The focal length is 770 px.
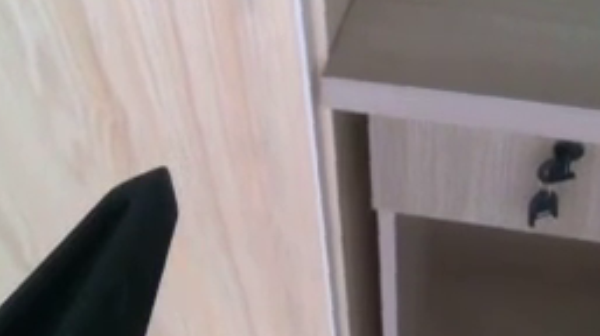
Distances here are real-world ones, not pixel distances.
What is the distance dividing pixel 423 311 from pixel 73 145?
22.05 inches

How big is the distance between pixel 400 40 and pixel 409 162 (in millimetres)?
90

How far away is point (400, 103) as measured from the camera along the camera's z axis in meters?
0.517

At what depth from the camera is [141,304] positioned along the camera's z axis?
0.119m

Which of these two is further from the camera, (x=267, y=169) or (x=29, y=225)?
(x=29, y=225)

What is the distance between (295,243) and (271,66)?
18.6cm

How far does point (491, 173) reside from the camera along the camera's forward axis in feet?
1.820

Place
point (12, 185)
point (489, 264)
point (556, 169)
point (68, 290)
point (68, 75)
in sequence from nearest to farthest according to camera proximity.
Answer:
point (68, 290)
point (556, 169)
point (68, 75)
point (12, 185)
point (489, 264)

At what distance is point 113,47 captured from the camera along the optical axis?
0.549m

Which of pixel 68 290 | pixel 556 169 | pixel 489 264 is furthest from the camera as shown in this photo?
pixel 489 264

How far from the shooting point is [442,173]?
56.9cm

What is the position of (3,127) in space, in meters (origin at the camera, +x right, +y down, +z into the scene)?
(-0.231, -0.030, 0.638)

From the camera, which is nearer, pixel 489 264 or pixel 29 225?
pixel 29 225

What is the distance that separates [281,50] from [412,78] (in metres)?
0.089

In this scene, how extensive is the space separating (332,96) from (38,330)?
44.0 centimetres

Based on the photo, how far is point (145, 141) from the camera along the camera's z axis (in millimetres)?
607

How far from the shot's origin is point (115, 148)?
24.50 inches

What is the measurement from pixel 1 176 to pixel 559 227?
1.540 ft

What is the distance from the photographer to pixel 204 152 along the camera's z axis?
60.2 centimetres

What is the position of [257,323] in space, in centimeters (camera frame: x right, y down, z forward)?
(-3.9, 15.6, 75.4)

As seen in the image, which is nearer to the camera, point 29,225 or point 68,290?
point 68,290

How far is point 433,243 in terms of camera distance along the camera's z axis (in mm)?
1095

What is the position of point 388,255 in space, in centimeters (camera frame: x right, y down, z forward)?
(8.2, 8.1, 67.7)
